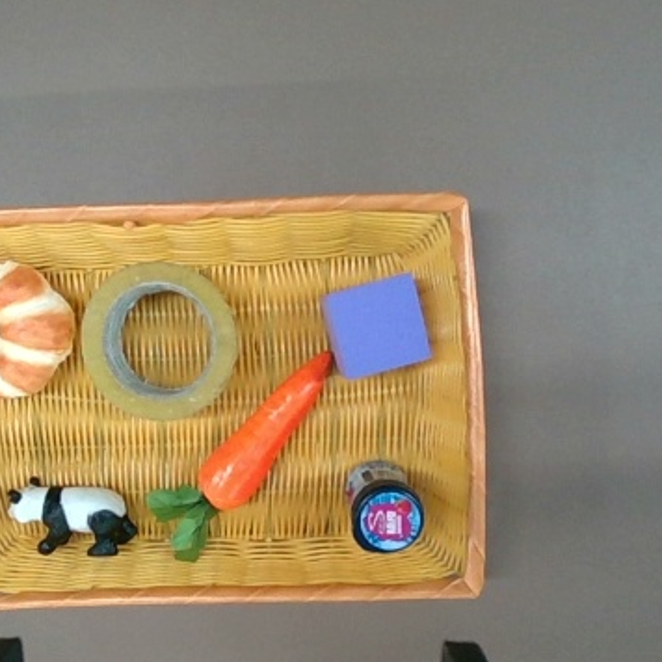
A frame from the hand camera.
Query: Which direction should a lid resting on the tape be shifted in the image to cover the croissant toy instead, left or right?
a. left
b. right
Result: a
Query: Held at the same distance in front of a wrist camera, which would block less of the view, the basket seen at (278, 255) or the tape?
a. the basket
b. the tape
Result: b
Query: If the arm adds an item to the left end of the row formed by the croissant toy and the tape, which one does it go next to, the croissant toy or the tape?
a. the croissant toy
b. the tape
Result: a
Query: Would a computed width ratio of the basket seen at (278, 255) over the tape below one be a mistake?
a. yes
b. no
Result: a
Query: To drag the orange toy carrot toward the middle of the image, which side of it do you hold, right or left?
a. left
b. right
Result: b
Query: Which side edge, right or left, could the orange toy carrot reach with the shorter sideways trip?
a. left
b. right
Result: a
